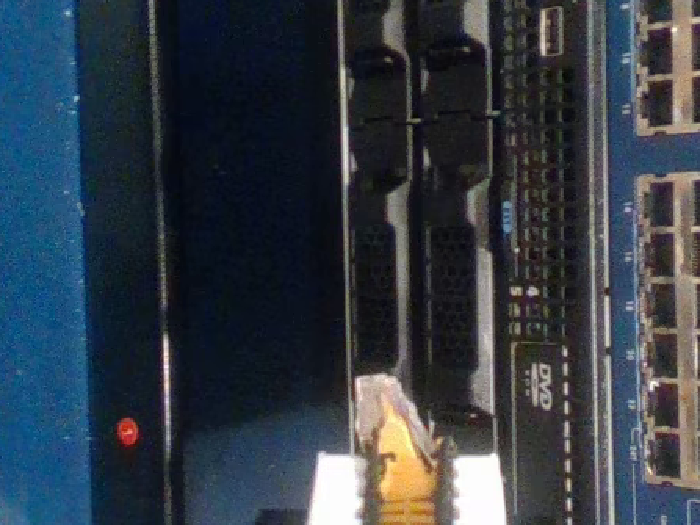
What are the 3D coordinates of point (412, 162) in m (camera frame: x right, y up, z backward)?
(0.019, 0.031, -0.293)

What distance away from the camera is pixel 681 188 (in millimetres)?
257

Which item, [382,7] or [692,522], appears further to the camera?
[382,7]

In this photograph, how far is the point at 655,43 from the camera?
0.26 metres

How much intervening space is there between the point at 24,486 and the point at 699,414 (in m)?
0.22

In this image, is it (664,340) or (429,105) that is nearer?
(664,340)

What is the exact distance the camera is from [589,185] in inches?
10.32

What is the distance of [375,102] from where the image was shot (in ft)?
0.98

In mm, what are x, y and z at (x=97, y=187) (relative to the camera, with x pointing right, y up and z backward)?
(-89, 27, -348)

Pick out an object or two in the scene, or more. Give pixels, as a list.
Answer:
- clear plug (382, 403)
- cable (401, 502)

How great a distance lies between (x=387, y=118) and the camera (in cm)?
29.7

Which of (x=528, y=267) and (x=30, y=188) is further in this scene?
(x=30, y=188)

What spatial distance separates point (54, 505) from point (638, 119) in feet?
0.77

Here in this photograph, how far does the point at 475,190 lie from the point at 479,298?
1.25 inches

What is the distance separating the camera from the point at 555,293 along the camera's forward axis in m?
0.27

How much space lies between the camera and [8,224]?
0.33 m

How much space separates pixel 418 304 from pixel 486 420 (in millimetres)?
41

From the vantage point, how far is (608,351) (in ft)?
0.89
